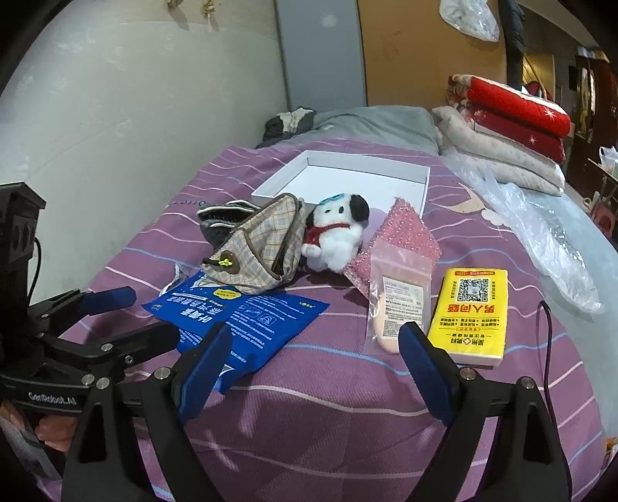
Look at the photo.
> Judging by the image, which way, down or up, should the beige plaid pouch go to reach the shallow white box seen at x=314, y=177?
up
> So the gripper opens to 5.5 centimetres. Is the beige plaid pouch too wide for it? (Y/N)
Y
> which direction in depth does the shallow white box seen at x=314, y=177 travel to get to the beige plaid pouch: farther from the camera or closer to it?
closer
